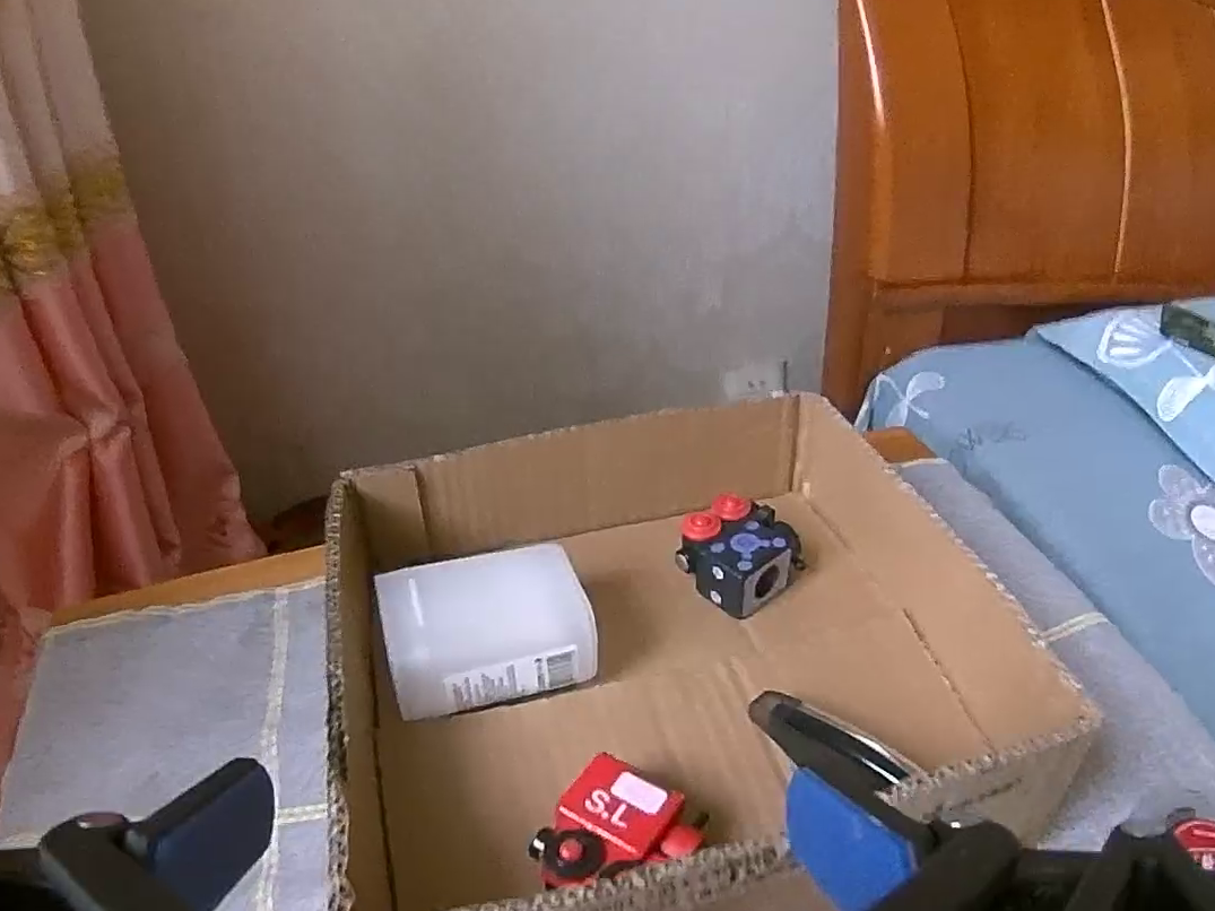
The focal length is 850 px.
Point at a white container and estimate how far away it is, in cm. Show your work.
Location: (498, 624)
Endpoints: (386, 650), (590, 606)
Size in the image = √((590 − 386)² + (650 − 606)²) = 209 px
Real size ≈ 8.2 cm
Distance = focal length × real size ÷ size in the image = 850 × 8.2 ÷ 209 = 33.3 cm
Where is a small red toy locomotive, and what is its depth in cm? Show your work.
Location: (612, 824)
Endpoints: (534, 835), (680, 794)
Size in the image = √((680 − 534)² + (835 − 794)²) = 152 px
Real size ≈ 5.0 cm
Distance = focal length × real size ÷ size in the image = 850 × 5.0 ÷ 152 = 28.0 cm
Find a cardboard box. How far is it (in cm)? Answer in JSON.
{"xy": [894, 634], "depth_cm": 35.7}
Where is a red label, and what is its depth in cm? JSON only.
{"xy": [1208, 839], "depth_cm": 22.4}
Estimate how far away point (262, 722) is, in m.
0.368
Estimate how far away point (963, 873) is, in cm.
7.9
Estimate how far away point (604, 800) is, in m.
0.275
